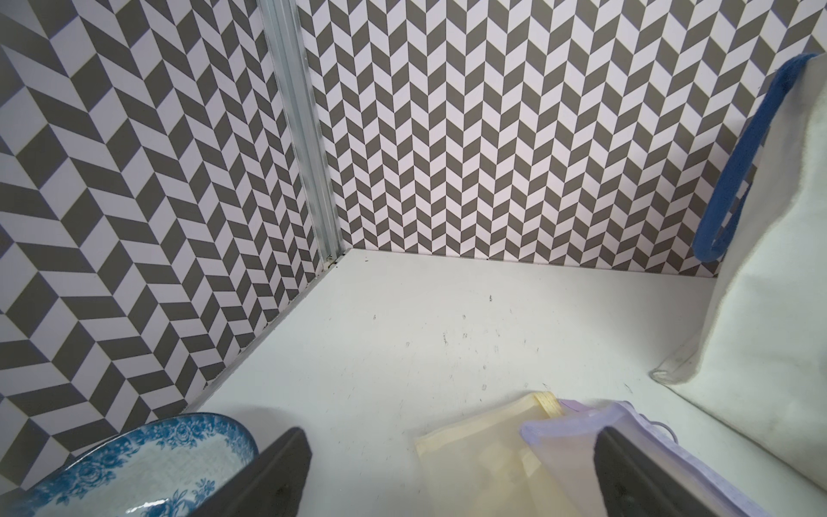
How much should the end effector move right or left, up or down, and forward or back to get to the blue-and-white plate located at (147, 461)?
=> 7.2 in left, 3.7 in down and 2.0 in forward
